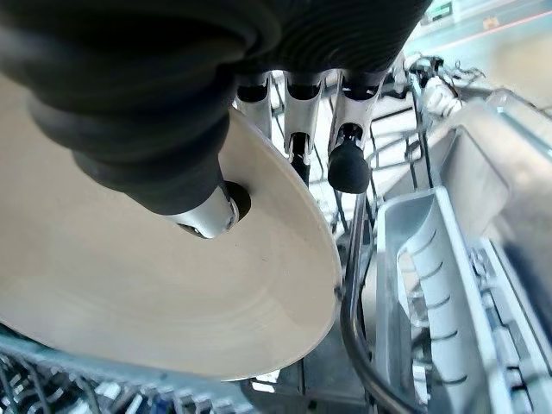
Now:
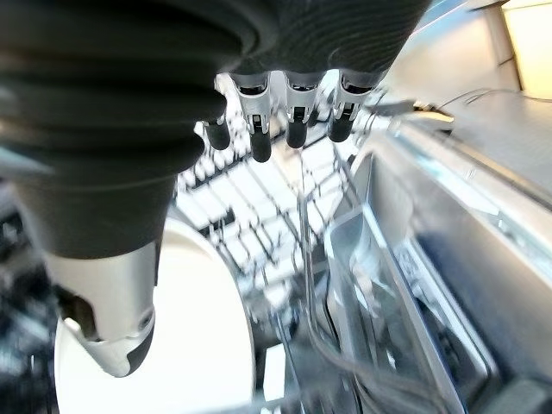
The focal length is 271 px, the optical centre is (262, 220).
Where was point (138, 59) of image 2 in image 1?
on the gripper
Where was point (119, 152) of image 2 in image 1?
on the gripper
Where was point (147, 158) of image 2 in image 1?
on the gripper
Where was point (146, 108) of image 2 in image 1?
on the gripper
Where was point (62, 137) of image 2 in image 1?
on the gripper
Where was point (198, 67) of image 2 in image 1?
on the gripper
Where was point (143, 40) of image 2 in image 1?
on the gripper
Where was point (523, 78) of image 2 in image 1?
out of view
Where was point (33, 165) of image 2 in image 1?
moved
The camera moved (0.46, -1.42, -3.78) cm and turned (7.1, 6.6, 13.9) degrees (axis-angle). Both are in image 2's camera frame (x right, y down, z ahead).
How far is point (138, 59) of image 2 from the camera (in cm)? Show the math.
Match in image 1: it moves with the camera, so can't triangulate
Estimated depth ≈ 4.6 cm
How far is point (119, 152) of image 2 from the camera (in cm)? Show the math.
Match in image 1: it moves with the camera, so can't triangulate
Estimated depth ≈ 5.3 cm
